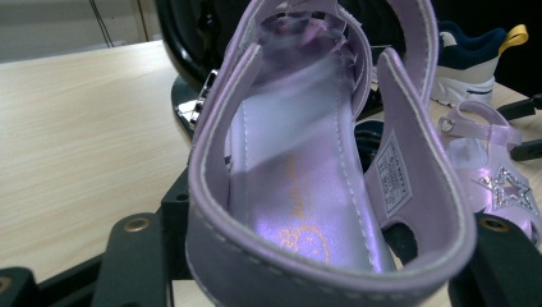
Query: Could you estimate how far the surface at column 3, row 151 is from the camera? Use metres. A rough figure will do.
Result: About 0.28 m from the camera.
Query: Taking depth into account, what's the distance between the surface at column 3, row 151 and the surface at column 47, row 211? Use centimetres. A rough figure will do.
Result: I get 11 cm.
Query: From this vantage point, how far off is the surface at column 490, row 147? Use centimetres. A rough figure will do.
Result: Depth: 27 cm.
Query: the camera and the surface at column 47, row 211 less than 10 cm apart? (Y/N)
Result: N
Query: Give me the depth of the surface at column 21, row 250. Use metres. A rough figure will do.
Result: The camera is 0.22 m from the surface at column 21, row 250.
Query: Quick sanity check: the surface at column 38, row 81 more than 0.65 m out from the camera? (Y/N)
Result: N
